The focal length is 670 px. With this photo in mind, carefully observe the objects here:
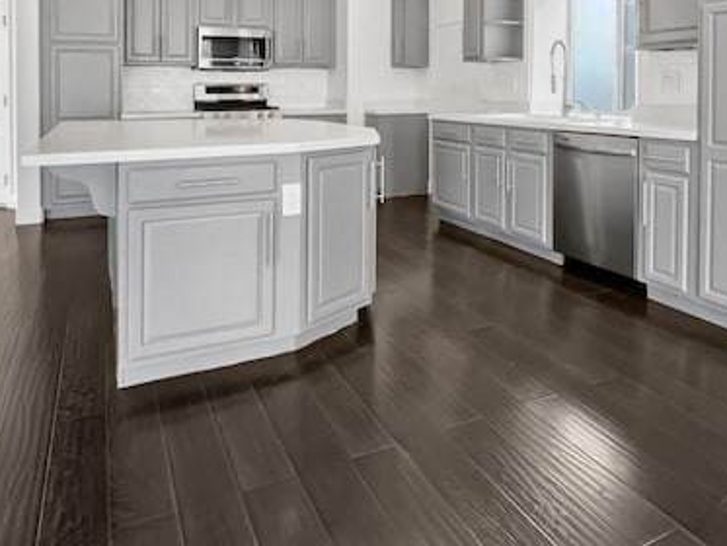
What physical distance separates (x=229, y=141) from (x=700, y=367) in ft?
7.11

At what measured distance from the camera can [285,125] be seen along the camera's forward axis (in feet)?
11.8

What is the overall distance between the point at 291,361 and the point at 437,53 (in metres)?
4.93

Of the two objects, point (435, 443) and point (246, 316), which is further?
point (246, 316)

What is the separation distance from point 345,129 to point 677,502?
2134mm

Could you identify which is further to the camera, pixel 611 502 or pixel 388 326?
pixel 388 326

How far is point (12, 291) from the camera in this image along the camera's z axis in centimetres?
394

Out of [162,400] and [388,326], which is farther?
[388,326]

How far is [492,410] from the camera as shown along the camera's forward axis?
2.50 metres

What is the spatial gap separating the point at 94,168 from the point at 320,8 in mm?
5279

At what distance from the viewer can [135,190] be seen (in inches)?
97.0

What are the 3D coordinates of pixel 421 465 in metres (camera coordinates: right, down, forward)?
(0.18, 0.58, 2.13)

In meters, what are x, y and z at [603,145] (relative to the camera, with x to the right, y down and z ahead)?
(1.40, -0.75, 3.84)

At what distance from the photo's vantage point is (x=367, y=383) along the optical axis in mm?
2717

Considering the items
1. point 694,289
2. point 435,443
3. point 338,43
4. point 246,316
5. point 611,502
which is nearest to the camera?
point 611,502

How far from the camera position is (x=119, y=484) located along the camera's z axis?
6.65 ft

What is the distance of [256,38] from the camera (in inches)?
268

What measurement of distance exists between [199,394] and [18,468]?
65cm

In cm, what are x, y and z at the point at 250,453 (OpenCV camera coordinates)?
(-35, 56, 220)

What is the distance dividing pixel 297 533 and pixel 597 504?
82cm

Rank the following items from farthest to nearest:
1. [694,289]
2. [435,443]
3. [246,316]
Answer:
1. [694,289]
2. [246,316]
3. [435,443]

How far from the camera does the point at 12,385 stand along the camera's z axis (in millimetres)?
2698

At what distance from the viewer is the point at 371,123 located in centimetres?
693
